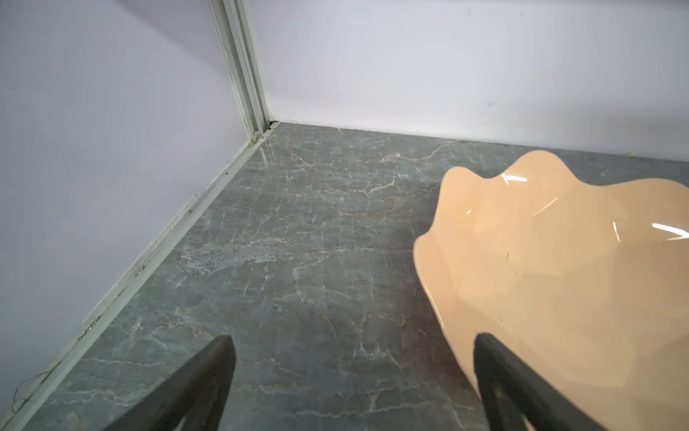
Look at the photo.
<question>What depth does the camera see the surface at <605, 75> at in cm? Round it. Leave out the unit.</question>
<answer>33</answer>
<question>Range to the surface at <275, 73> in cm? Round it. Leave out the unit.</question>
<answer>41</answer>
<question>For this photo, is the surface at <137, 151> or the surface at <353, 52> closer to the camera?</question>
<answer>surface at <137, 151></answer>
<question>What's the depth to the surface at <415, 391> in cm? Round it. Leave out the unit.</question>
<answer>16</answer>
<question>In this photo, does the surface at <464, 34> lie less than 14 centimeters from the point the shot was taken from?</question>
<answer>No.</answer>
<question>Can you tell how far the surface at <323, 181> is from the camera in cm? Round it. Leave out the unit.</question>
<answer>32</answer>
